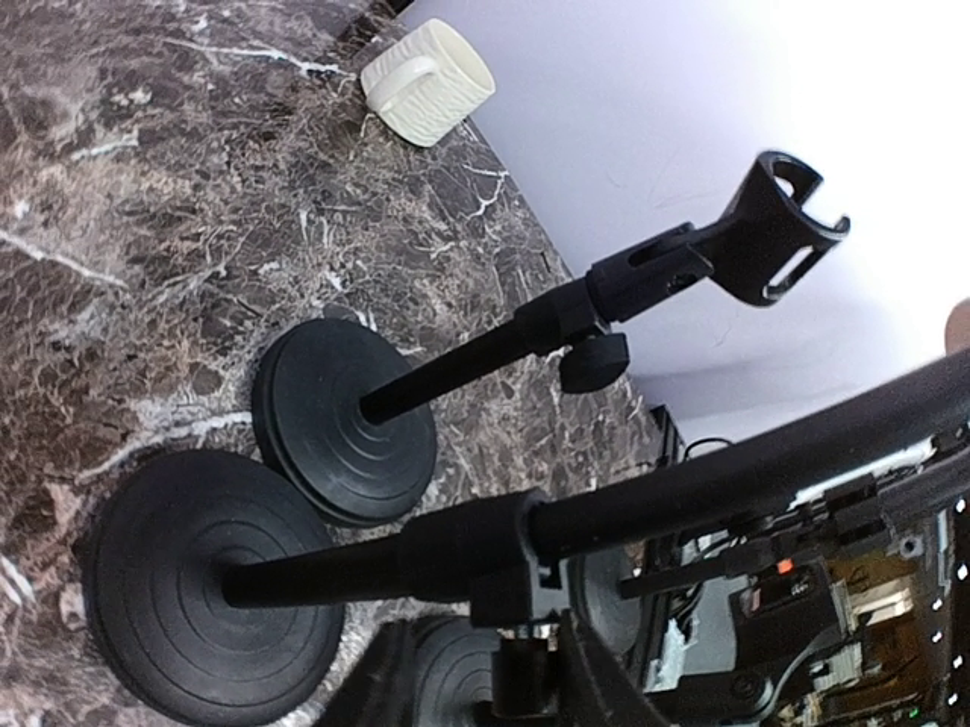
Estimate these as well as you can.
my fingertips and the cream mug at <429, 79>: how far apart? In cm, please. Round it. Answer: 42
